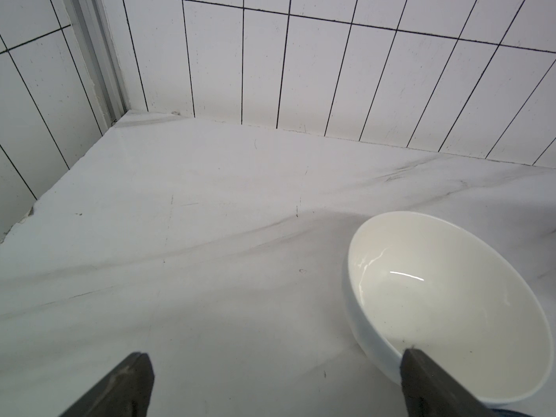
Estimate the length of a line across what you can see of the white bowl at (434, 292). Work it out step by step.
True size ≈ 12.2 cm
Opposite edges: (344, 282), (549, 332)
Size in pixels = √((549 - 344)² + (332 - 282)²) = 211 px
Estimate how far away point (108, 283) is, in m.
0.21
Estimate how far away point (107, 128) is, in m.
0.39
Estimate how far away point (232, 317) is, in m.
0.20
